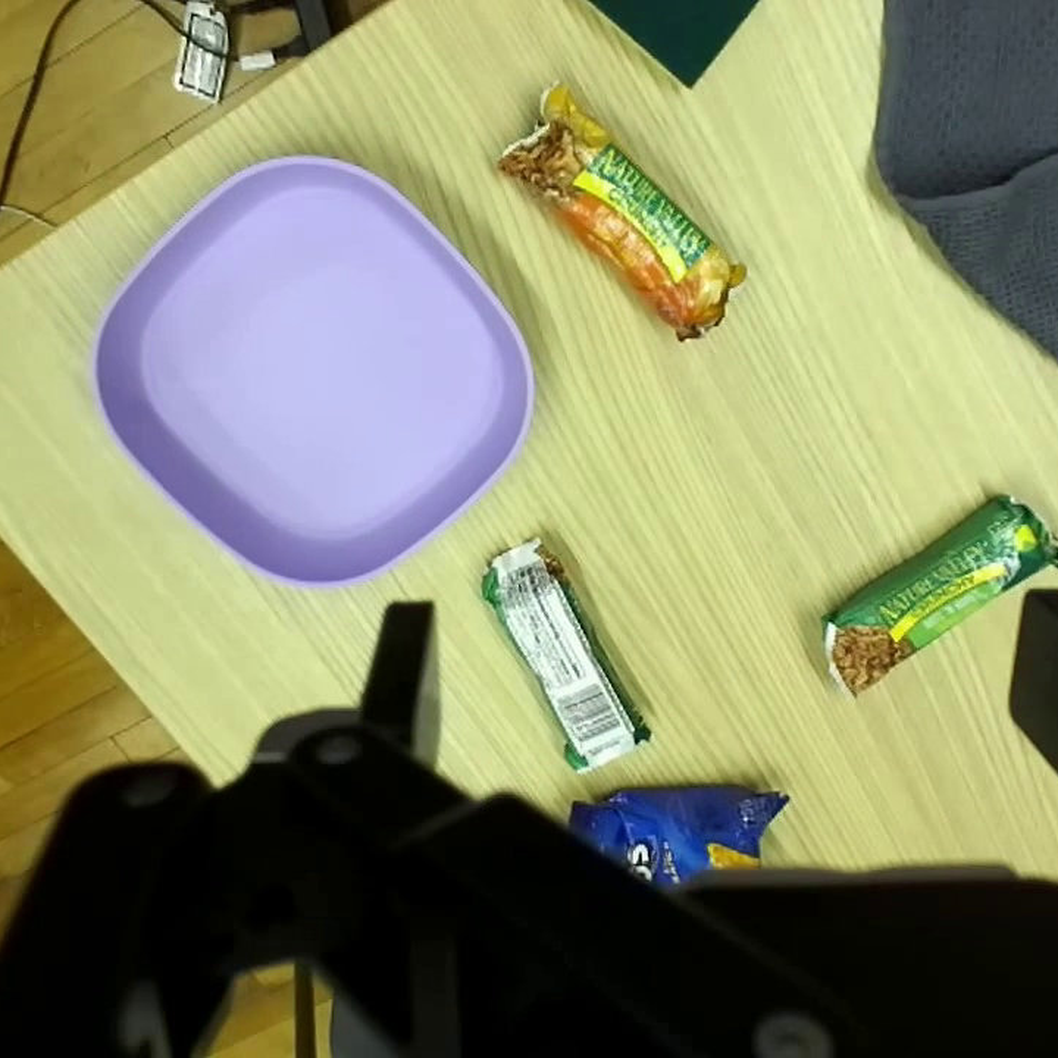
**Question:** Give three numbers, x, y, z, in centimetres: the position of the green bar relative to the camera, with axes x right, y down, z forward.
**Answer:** (21.4, 4.1, 55.4)

